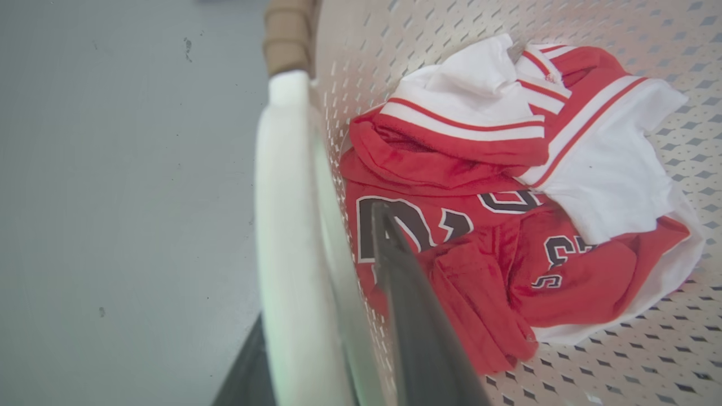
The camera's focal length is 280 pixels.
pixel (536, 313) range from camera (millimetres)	200
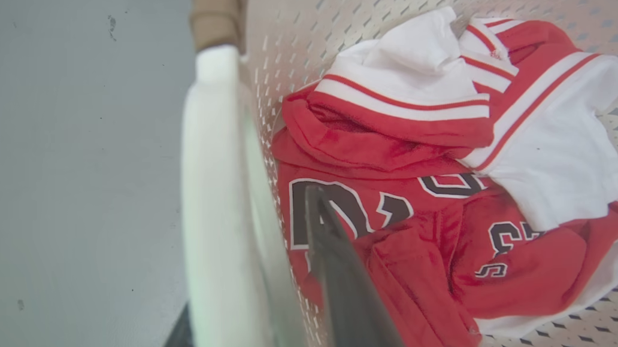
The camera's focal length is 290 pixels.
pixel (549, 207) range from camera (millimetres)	213
